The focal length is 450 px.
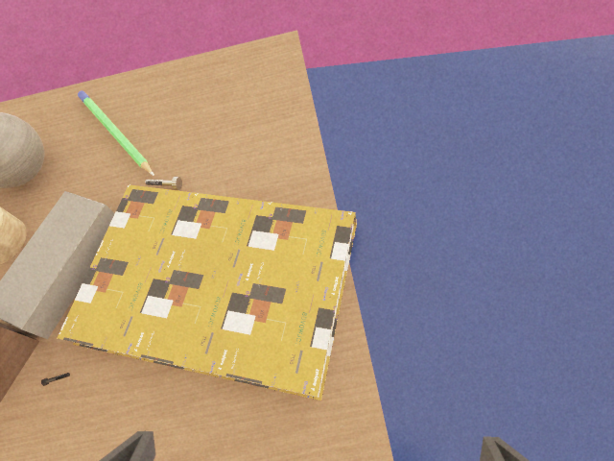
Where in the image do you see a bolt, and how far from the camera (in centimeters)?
(54, 378), 32.6 centimeters

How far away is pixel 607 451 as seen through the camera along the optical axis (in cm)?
25.8

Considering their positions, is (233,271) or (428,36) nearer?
(233,271)

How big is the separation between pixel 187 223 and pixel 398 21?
1.579 metres

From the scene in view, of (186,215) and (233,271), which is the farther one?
(186,215)

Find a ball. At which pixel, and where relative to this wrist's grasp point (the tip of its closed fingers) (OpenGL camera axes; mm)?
(18, 152), offset (-248, 114, -283)

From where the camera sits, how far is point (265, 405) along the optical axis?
299mm

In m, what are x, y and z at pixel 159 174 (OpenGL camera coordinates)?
(-0.132, 0.050, -0.405)

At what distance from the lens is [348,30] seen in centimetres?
168.4

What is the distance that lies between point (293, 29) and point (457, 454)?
172.9 centimetres

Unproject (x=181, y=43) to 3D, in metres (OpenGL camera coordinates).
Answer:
(-0.499, 0.744, -1.797)

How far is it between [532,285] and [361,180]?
0.488 feet

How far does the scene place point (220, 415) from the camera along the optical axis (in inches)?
11.82

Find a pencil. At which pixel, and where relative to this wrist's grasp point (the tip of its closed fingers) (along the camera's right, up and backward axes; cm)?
(115, 132), offset (-18.4, 14.1, -32.7)

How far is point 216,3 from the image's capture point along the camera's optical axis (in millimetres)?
1883

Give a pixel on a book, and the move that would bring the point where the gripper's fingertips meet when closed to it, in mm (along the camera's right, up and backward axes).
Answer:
(218, 287), offset (-66, 7, -222)

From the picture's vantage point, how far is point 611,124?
0.357 m

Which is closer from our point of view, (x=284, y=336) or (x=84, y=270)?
(x=284, y=336)

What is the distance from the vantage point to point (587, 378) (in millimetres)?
277

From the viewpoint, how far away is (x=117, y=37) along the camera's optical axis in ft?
6.161

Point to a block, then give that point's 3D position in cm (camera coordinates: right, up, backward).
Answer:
(54, 264), at (-19.1, -2.6, -34.1)

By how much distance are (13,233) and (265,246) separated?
223 millimetres
